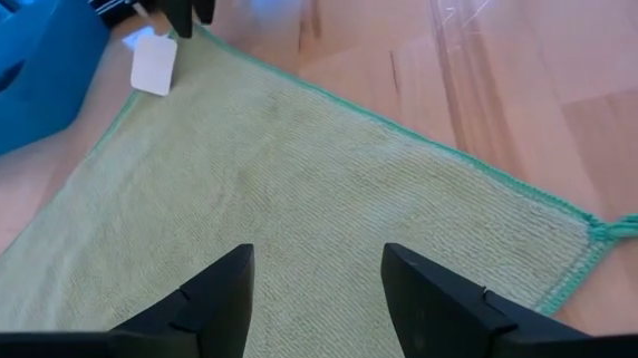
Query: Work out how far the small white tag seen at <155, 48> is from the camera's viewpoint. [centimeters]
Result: Somewhere near 33.2 cm.
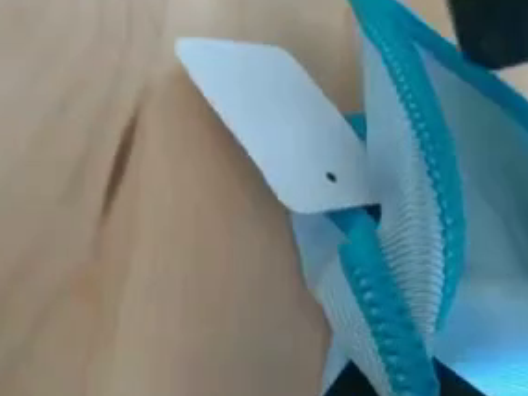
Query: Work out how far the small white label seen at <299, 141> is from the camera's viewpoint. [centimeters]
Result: Somewhere near 13.4 cm.
